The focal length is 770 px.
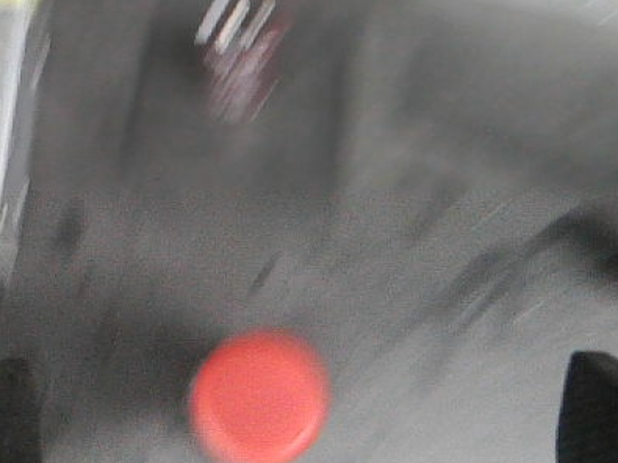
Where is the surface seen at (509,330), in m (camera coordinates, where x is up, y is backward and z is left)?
(-0.041, -0.325, -0.083)

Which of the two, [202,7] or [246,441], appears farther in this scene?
[202,7]

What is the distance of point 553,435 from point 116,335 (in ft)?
0.581

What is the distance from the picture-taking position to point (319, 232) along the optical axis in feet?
1.067

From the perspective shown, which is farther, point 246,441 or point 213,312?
point 213,312

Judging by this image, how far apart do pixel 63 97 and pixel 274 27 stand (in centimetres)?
9.6

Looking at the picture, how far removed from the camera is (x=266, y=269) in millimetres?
316

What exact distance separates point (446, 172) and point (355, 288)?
0.069 m

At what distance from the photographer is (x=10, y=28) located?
0.957 feet

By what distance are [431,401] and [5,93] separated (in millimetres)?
201

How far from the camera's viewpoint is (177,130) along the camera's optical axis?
330mm

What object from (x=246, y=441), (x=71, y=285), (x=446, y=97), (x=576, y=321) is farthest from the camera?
(x=446, y=97)

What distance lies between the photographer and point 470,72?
364mm

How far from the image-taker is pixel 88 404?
289 mm

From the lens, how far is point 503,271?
13.12 inches

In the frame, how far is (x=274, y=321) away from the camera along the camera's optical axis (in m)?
0.310

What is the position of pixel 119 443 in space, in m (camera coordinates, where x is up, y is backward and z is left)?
(-0.078, -0.286, 0.069)

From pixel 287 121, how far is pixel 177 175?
55mm

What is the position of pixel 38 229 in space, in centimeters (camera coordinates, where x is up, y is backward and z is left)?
(0.1, -30.6, 10.7)

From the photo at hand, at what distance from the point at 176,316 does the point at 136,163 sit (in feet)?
0.221

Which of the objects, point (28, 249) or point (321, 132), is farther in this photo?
point (321, 132)

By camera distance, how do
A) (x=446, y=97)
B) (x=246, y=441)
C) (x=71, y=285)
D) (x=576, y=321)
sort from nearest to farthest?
(x=246, y=441) → (x=71, y=285) → (x=576, y=321) → (x=446, y=97)

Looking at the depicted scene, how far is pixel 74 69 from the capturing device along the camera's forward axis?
1.086 ft
